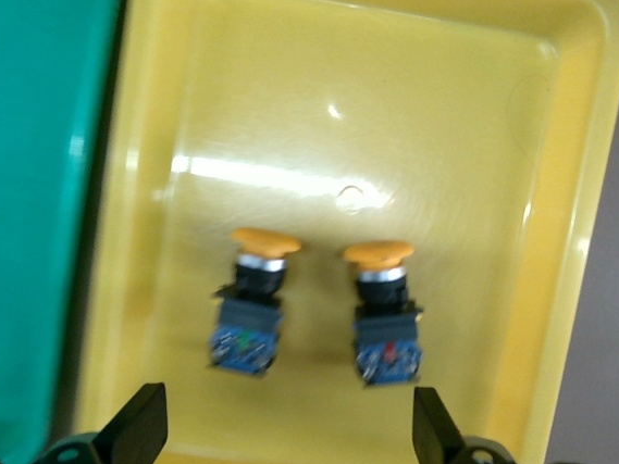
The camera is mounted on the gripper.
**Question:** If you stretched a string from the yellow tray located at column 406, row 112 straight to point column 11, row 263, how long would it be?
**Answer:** 25 cm

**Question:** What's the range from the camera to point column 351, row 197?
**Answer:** 25 cm

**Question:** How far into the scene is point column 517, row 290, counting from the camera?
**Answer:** 25 cm

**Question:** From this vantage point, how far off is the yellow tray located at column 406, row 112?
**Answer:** 25 cm

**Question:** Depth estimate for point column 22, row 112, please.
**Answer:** 25 cm

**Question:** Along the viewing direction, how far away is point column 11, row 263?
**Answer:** 25 cm

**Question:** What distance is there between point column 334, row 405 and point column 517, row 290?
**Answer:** 13 cm

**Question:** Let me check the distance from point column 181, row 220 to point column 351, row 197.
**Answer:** 10 cm

